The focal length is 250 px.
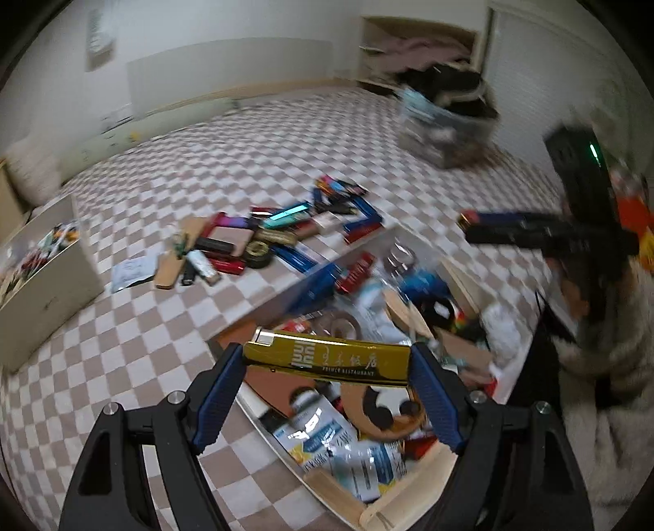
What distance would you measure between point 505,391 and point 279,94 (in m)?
1.55

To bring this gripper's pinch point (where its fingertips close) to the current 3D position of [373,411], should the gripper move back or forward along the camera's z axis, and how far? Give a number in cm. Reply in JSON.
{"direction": "forward", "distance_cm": 7.8}

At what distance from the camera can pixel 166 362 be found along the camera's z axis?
25.7cm

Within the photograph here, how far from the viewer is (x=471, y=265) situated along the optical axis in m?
0.39

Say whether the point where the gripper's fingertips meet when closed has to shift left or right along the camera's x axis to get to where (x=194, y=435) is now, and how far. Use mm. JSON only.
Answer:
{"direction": "left", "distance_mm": 39}

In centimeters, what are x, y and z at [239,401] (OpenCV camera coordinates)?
(-7.8, 11.1, 20.2)

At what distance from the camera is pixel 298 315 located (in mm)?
288

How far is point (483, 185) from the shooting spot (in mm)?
624

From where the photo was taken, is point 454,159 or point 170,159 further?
point 454,159

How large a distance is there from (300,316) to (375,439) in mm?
158

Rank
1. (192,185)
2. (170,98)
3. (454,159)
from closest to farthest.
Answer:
1. (192,185)
2. (454,159)
3. (170,98)

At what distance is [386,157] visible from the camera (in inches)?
26.19

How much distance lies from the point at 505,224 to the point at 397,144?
2.466ft

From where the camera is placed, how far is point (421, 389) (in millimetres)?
91

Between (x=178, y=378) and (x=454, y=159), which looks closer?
(x=178, y=378)

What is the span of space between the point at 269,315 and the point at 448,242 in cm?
35.3

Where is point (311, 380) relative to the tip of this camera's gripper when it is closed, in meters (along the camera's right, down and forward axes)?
(-0.012, 0.060, 0.093)

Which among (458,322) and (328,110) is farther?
(328,110)

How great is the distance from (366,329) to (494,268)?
11.90 inches

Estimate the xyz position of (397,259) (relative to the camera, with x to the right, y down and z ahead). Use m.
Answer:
(0.098, -0.028, 0.327)

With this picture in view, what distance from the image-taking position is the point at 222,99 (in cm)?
89.1

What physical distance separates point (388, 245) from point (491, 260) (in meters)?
0.23

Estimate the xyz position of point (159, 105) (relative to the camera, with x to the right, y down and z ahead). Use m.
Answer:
(-0.766, -0.811, 0.761)

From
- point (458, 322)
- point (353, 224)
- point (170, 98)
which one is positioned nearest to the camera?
point (458, 322)

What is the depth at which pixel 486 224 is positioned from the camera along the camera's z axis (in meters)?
0.16

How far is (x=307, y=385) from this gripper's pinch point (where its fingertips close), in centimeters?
11.1

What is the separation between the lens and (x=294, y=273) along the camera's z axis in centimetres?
36.7
